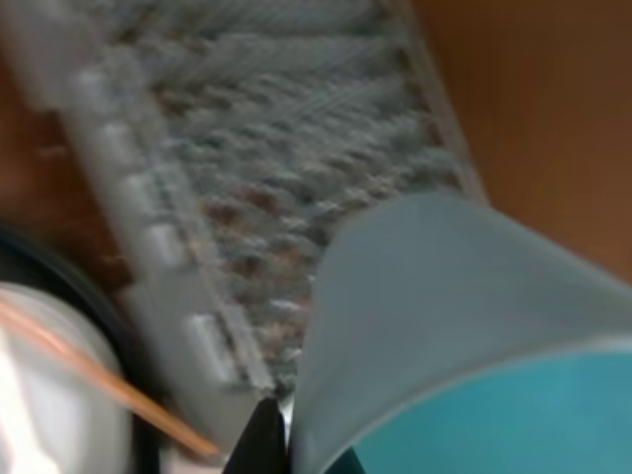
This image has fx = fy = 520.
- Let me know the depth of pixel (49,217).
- 38.5 centimetres
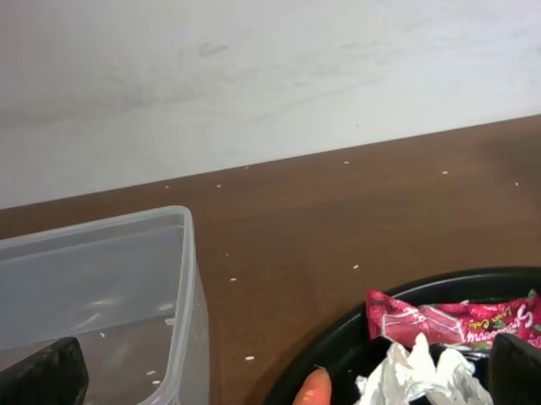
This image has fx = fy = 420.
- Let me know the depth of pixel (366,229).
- 43.7 centimetres
